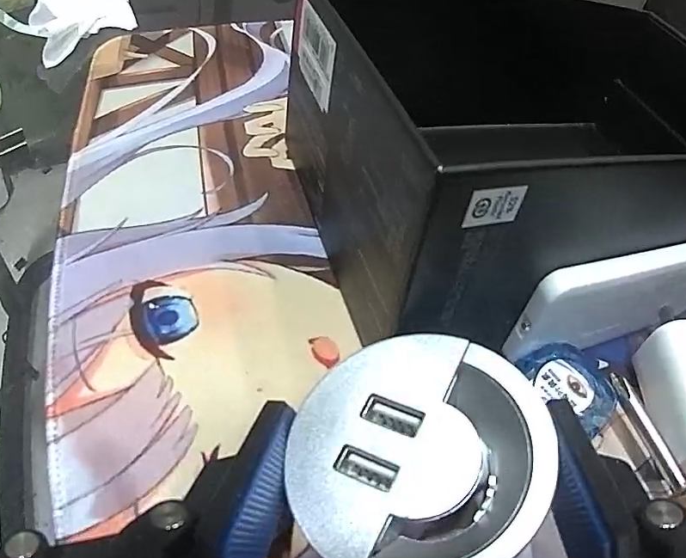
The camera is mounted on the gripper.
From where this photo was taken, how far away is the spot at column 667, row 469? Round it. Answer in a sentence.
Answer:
The spot at column 667, row 469 sits about 12 cm away.
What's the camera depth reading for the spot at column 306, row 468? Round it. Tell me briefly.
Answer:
Maybe 11 cm.
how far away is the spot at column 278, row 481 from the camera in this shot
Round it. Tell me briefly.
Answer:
Somewhere near 10 cm.
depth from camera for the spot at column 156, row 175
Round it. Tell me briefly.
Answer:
19 cm.
